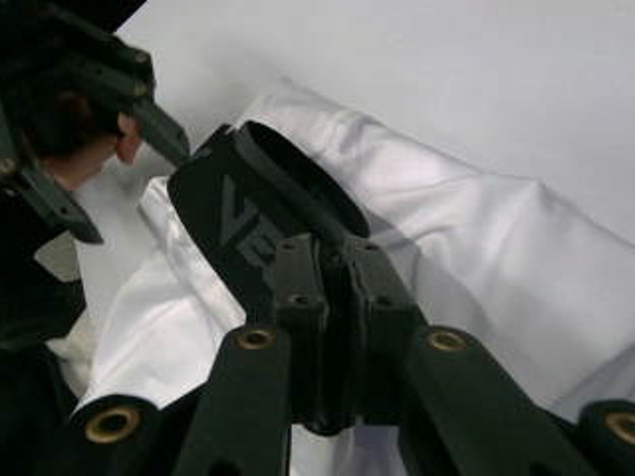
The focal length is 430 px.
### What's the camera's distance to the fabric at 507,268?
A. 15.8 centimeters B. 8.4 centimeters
A

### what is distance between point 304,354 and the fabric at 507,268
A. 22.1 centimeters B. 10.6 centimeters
B

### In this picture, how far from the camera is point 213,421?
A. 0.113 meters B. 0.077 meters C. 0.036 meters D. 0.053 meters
D

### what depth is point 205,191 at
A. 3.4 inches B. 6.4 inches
B

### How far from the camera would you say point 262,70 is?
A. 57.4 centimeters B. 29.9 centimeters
B

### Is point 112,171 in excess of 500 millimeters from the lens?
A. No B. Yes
A

